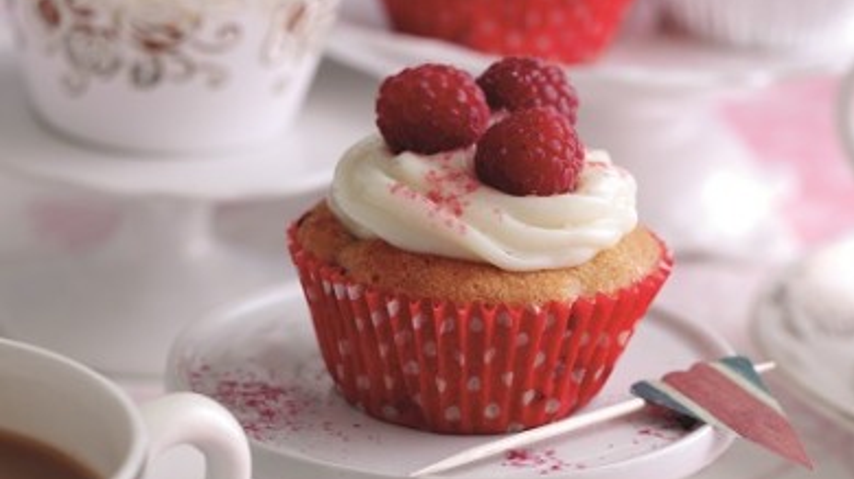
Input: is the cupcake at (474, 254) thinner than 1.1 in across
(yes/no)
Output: No
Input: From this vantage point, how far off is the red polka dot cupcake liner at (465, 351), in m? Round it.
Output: About 0.66 m
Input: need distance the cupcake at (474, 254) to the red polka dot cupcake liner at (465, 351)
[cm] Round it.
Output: About 2 cm
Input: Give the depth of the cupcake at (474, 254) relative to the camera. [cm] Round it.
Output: About 66 cm
